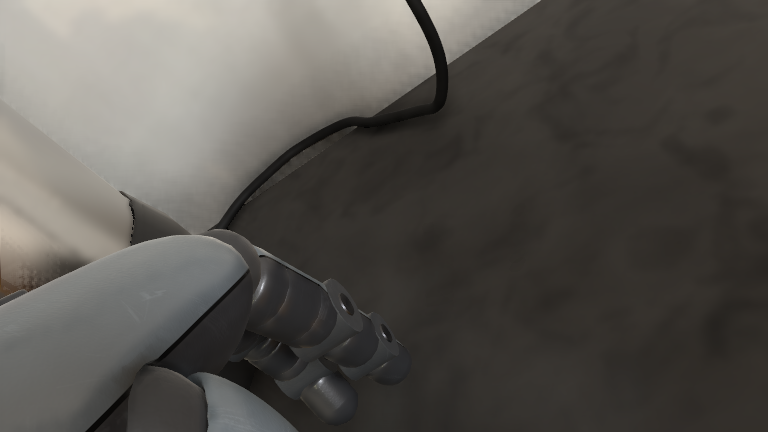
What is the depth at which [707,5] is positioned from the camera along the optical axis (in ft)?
0.869

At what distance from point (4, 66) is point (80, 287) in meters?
0.323

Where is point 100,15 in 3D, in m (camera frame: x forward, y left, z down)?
(0.340, 0.154, -0.109)

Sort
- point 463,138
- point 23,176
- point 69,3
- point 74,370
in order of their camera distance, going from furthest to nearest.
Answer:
point 69,3 > point 463,138 > point 23,176 > point 74,370

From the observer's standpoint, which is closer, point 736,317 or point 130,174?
point 736,317

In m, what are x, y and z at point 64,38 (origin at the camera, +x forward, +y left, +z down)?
(0.344, 0.175, -0.097)

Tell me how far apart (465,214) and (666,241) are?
0.288 ft

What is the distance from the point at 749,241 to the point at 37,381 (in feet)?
0.623

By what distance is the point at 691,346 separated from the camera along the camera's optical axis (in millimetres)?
178

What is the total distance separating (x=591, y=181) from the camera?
9.45 inches

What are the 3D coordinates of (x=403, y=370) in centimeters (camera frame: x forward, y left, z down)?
(20.3, -0.6, 5.0)

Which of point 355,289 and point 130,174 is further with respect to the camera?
point 130,174

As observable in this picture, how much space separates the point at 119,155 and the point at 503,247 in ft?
0.862

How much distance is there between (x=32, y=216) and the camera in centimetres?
22.9

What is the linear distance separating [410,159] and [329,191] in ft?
0.177

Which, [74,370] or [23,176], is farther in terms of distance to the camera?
[23,176]

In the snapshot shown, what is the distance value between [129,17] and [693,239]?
30.1cm

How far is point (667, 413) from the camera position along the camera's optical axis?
0.559 feet

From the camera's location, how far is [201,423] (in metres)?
0.083

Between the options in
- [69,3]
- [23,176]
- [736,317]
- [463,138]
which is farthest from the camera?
[69,3]

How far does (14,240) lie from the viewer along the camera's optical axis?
22.0 centimetres

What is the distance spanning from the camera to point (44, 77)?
14.00 inches

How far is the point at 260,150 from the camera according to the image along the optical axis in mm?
404
